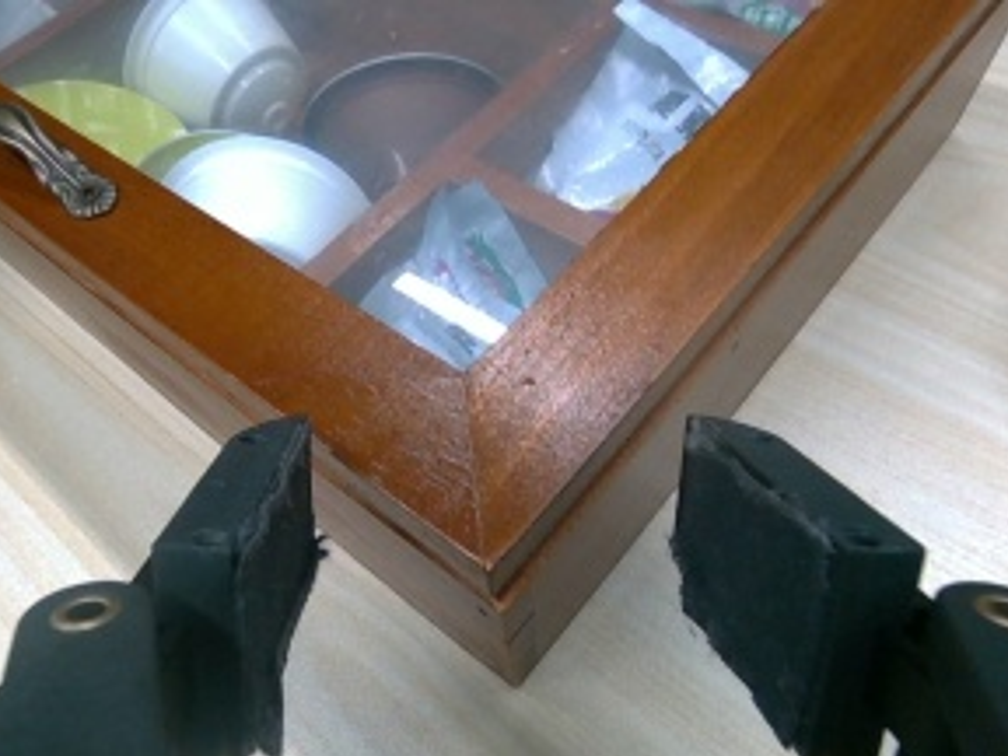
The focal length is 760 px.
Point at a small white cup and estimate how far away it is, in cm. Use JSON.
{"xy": [211, 50], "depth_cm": 20.5}
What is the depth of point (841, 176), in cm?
13.1
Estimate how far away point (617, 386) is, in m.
0.107
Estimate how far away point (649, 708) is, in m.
0.144
